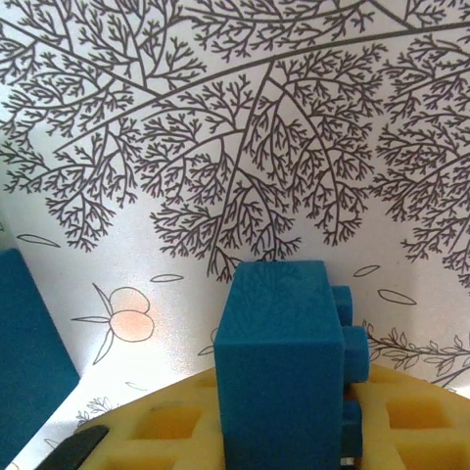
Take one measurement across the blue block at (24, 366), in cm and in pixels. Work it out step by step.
Real size: about 3.9 cm
Edges: (24, 263), (24, 444)
Size in pixels = 444 - 263 = 181 px
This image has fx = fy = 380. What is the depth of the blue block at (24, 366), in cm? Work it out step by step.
Distance from the camera = focal length * real size / size in pixels = 380 * 3.9 / 181 = 8.2 cm
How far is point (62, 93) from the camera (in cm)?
7.8
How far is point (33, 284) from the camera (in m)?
0.091
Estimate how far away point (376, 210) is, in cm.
8.1
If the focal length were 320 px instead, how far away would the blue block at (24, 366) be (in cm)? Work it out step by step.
Distance from the camera = focal length * real size / size in pixels = 320 * 3.9 / 181 = 6.9 cm
